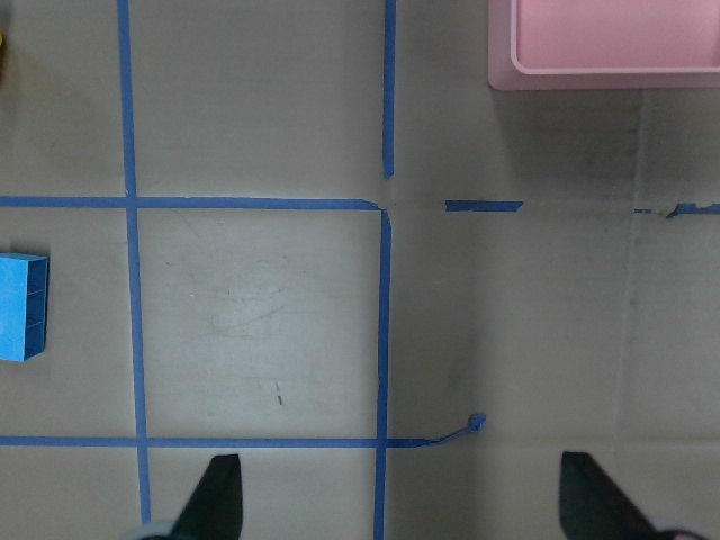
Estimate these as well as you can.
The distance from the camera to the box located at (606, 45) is 476mm.
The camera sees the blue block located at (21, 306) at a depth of 471mm.
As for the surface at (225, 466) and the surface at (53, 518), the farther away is the surface at (53, 518).
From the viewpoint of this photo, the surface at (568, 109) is 486mm away.
